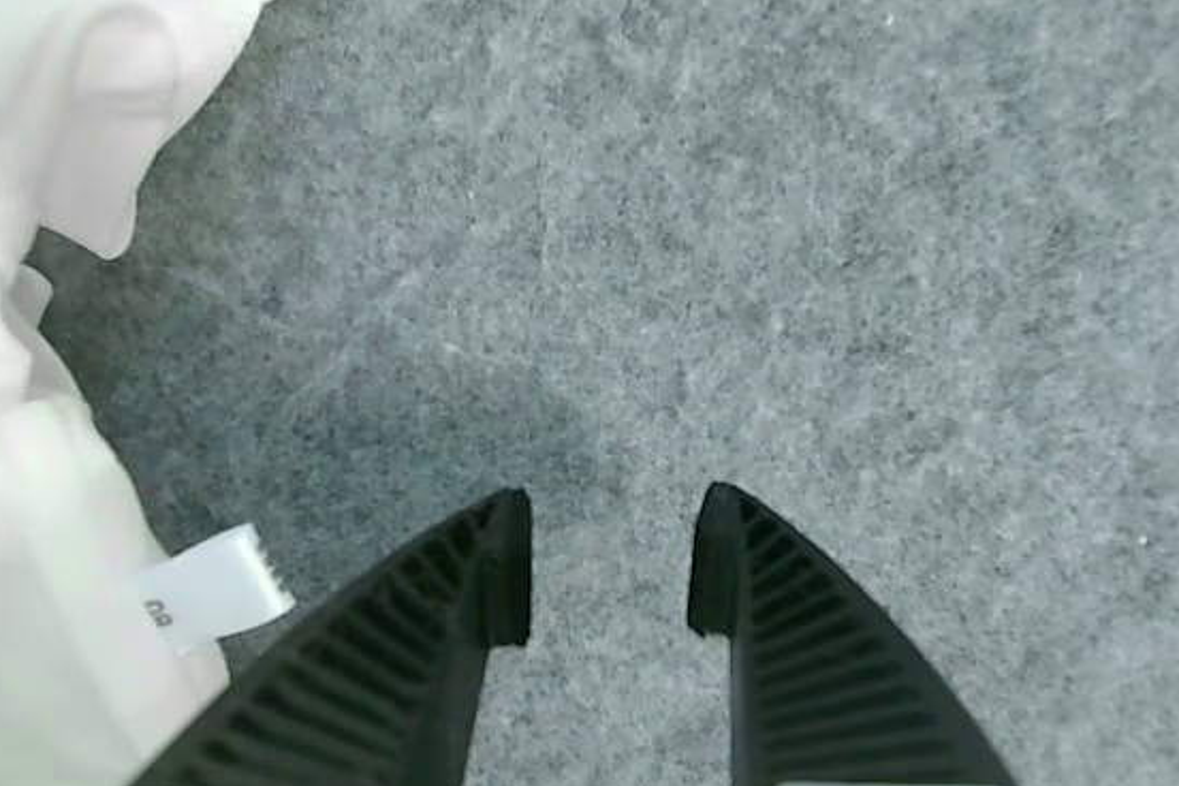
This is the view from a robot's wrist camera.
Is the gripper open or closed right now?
It's open, with a gap between its two fingers.
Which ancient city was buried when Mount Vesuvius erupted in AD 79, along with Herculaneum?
Pompeii
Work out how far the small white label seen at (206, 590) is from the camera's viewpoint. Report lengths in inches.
5.1 inches from the camera.
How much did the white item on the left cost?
I can't tell its price from the photo.
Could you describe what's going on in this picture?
Two dark, ribbed gripper fingers reach in from the bottom over a mottled grey, felt-like surface. Along the left side is some rumpled white material with a small tag sticking out of it. The rest of the surface is bare.
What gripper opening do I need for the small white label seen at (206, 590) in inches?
It measures about 0.7 inches.
